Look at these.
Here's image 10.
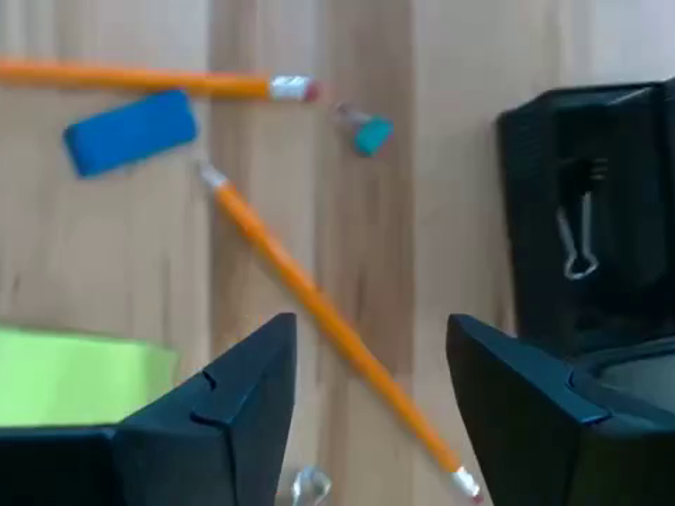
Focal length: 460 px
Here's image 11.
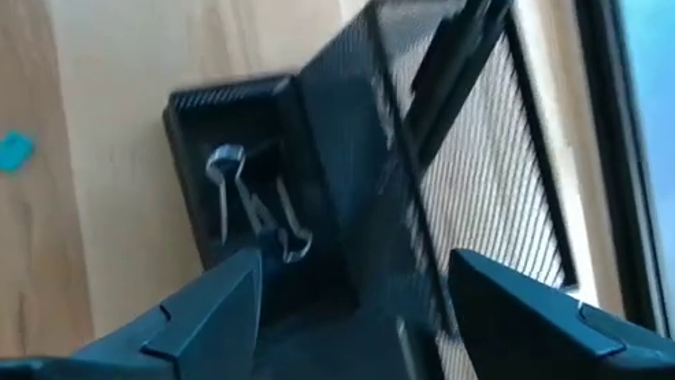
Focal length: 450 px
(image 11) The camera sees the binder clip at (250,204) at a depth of 189 millimetres.
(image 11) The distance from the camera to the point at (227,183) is 182 millimetres.
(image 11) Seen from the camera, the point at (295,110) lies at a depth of 184 millimetres.
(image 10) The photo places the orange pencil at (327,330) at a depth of 193 millimetres.
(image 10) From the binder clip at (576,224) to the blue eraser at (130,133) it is 188 millimetres.
